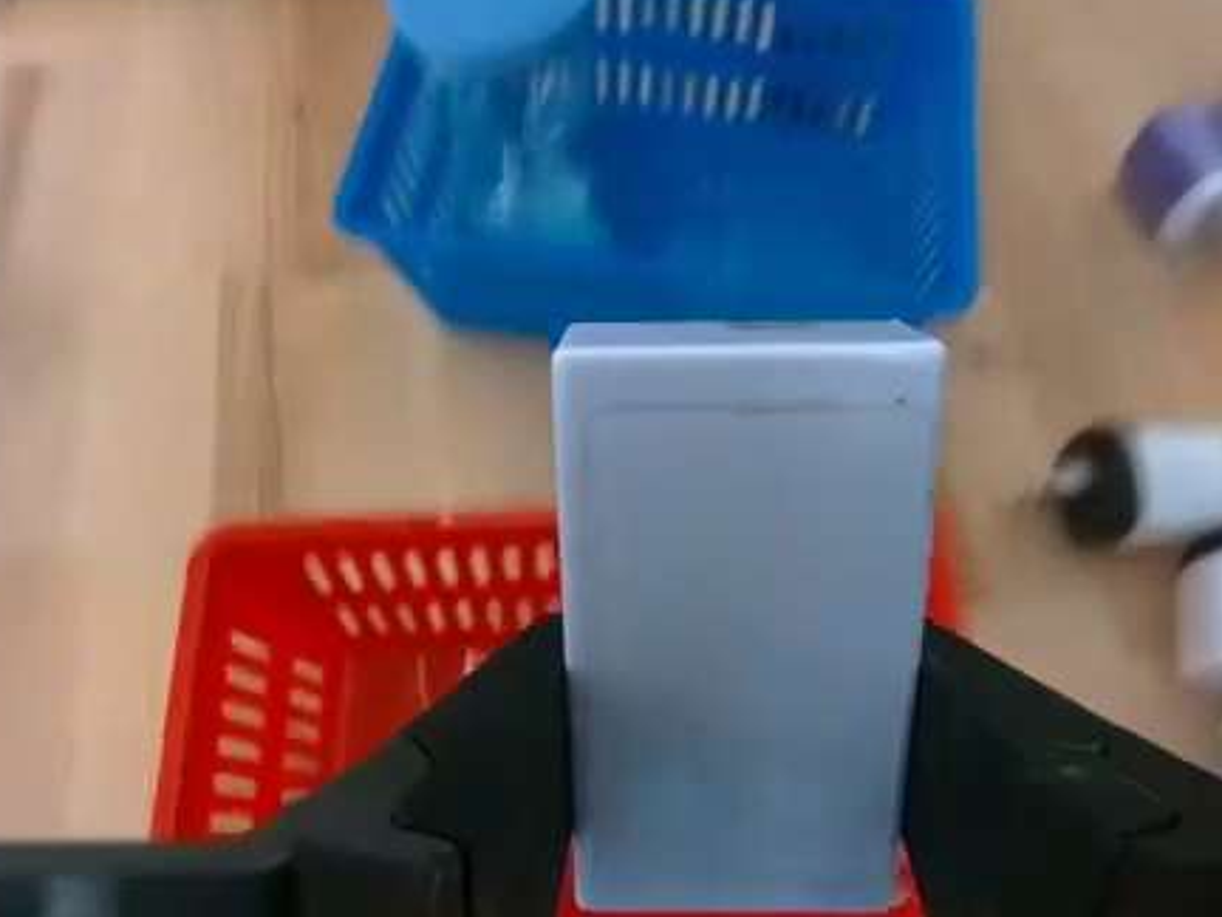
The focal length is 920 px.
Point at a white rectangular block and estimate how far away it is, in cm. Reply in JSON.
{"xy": [745, 578], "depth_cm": 8.5}
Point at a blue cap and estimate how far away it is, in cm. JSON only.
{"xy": [493, 26], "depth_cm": 17.7}
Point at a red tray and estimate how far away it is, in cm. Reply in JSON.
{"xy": [343, 691], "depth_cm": 21.6}
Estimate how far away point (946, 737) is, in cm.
8.3
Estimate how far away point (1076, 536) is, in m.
0.24
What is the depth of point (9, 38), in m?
0.30
